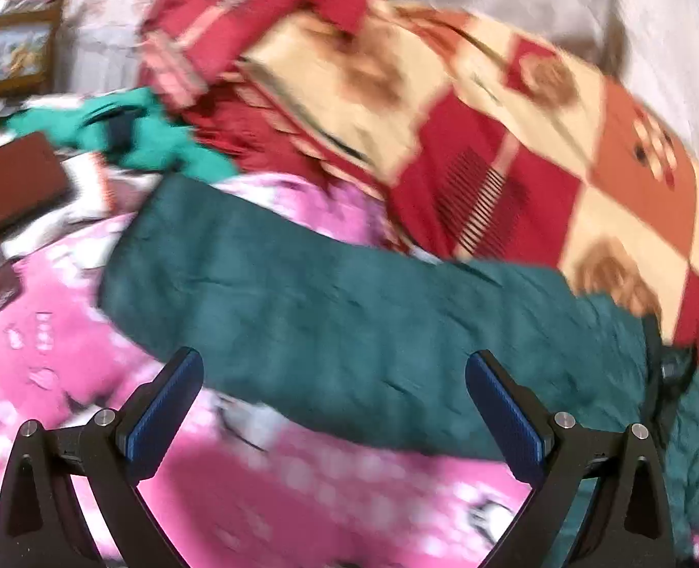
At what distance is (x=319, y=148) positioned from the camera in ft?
0.924

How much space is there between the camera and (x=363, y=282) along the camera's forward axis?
0.230m

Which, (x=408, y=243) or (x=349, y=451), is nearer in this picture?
(x=349, y=451)

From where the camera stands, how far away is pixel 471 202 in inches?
14.49

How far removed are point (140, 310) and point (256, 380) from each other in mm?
81

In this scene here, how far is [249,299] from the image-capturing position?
0.192m

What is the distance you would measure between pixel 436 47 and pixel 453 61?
39 millimetres

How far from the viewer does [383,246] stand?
34.9 centimetres

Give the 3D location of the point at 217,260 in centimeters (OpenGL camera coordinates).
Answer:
(-8.2, 1.4, -18.5)

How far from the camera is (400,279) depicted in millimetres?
234

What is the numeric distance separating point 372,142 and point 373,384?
225 mm

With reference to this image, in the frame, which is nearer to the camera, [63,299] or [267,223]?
[63,299]

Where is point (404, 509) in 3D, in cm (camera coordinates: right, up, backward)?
(3.5, -13.6, -15.4)

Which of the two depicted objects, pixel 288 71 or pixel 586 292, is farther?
pixel 586 292

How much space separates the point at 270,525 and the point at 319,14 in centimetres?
43.9

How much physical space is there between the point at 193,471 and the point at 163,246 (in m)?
0.130

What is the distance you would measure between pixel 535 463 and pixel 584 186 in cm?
45.8

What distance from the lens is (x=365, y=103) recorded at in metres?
0.285

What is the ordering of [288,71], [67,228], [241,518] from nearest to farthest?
[241,518] → [67,228] → [288,71]

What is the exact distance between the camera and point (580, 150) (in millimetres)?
354

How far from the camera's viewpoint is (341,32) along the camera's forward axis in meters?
0.268

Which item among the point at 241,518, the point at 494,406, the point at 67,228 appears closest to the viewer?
the point at 494,406

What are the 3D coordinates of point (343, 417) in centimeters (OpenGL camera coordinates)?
(-0.3, -8.5, -19.0)
